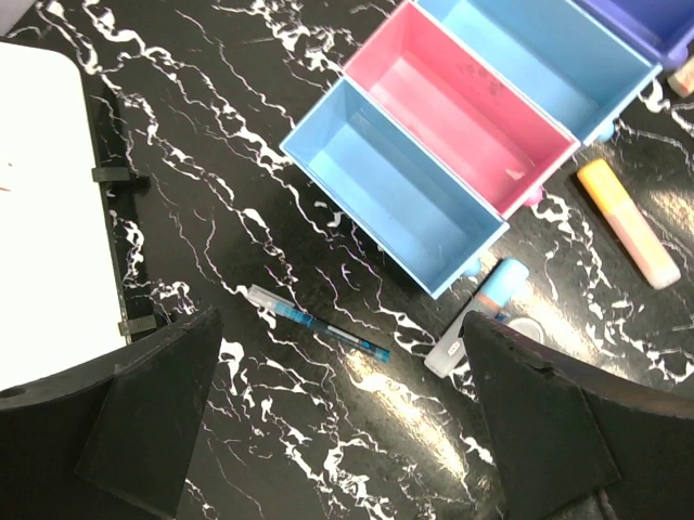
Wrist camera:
Given 90 cm, is the point at (414, 243) nearer the camera than that? Yes or no?
=> Yes
Which lies at the greater depth: the point at (151, 488) or the point at (148, 276)?
=> point at (148, 276)
Please report the distance between the lens and the point at (292, 165). Measure in cm. Digits only.
=> 39.9
What's the depth to the point at (304, 312), in cm? Digits only.
=> 39.1
Please report the distance between the lens and the point at (11, 157). Measure in cm. Digits only.
=> 35.8
At what distance from the camera does the point at (622, 194) appear, in cm? Digits only.
=> 34.3
